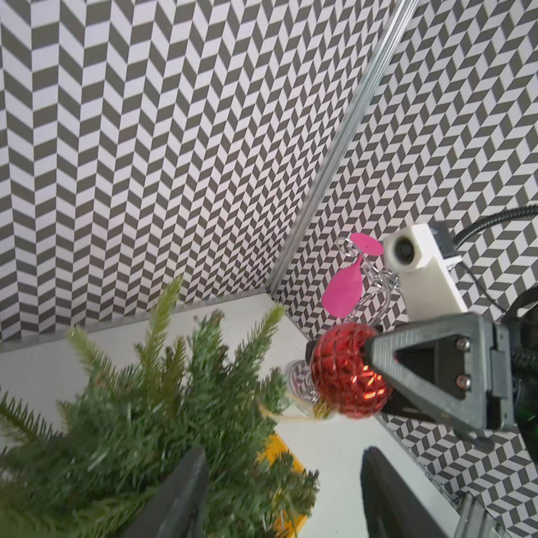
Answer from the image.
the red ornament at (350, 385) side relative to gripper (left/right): right
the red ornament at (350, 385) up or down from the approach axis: down
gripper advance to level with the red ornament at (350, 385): 6 centimeters
